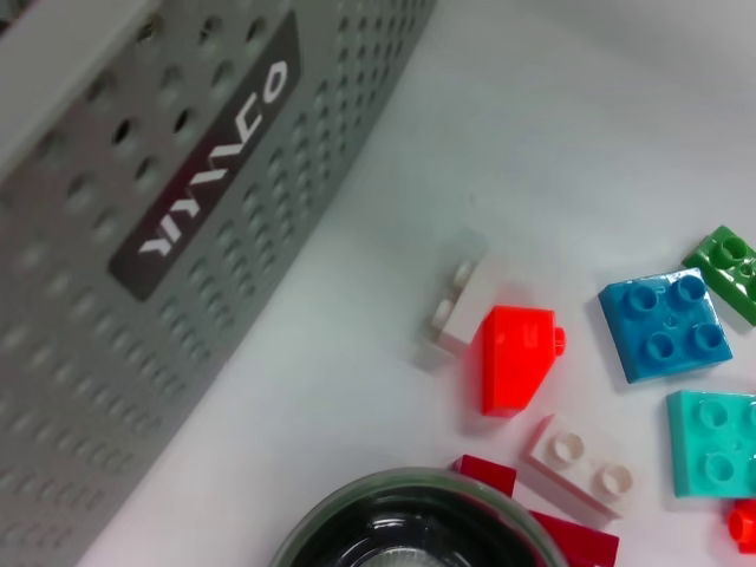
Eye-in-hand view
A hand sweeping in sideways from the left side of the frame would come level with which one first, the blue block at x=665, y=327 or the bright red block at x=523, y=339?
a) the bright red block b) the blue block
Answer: a
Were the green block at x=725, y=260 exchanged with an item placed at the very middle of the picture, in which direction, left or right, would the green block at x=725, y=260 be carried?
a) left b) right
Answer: a
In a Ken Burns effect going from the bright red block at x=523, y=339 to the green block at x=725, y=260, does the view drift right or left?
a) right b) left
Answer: a
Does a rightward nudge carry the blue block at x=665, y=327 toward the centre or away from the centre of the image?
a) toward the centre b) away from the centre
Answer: b
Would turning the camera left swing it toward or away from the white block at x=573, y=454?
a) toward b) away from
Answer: b
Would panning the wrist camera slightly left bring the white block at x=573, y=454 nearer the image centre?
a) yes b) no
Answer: b
